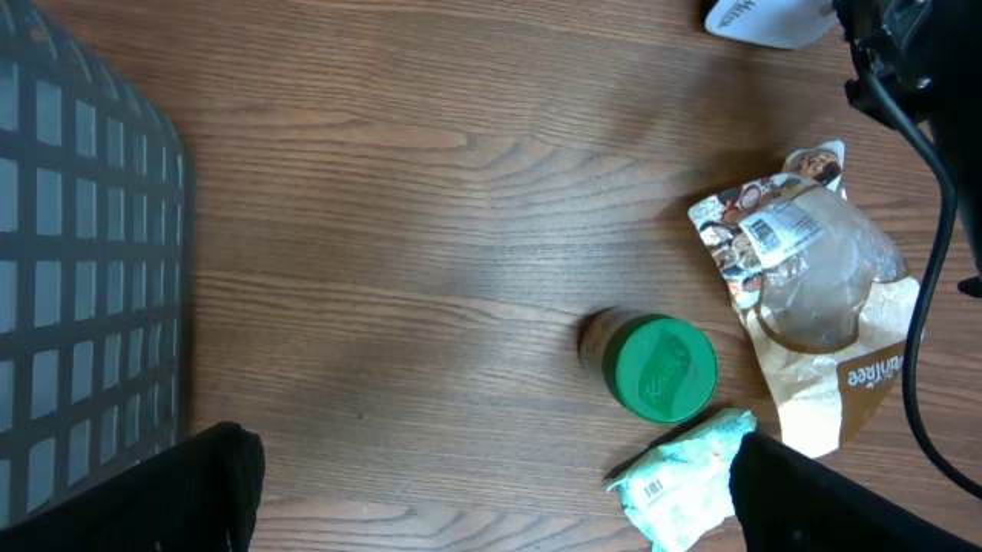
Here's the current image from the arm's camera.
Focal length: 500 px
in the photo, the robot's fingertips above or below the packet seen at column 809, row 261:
below
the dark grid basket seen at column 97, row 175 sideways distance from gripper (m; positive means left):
0.18
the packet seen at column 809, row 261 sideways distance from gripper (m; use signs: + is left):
-0.22
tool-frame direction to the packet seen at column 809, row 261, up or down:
down
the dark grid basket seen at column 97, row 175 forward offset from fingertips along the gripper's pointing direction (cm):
15
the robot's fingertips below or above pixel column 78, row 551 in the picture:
above
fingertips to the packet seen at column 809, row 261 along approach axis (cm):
25
